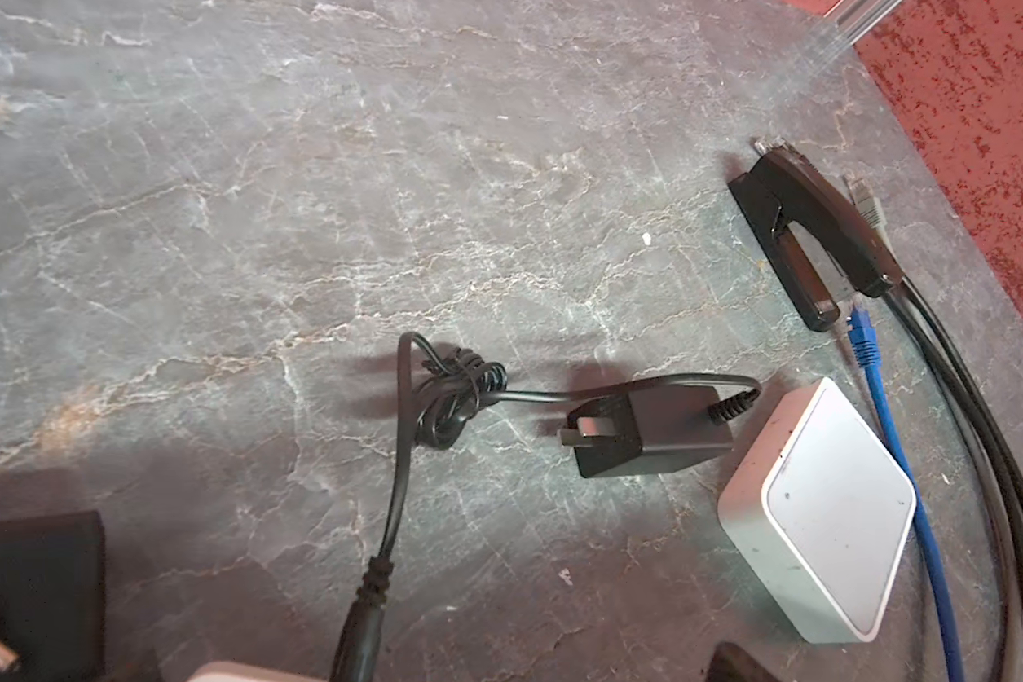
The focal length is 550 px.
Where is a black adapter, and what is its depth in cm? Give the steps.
Location: (648, 431)
Opposite edges: (561, 438), (727, 423)
Size in the image = √((727 − 561)² + (438 − 423)²) = 167 px
True size ≈ 6.3 cm
Depth = focal length × true size ÷ size in the image = 550 × 6.3 ÷ 167 = 20.7 cm
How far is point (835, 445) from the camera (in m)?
0.258
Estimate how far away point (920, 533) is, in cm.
29.6
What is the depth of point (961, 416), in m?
0.367
